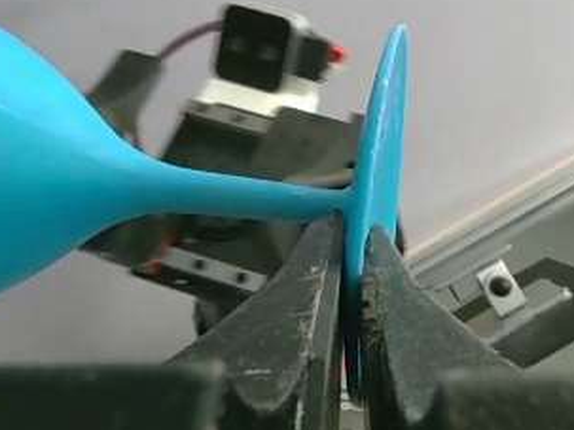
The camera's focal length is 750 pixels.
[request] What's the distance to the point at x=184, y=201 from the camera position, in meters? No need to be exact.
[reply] roughly 0.15 m
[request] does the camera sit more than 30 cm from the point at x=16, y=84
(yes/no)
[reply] no
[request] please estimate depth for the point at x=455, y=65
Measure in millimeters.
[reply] roughly 725 mm
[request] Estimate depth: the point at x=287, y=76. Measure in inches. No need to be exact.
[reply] roughly 15 in
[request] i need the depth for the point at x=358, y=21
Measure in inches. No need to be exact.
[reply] roughly 27 in
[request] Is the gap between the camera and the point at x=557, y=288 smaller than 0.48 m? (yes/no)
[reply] no
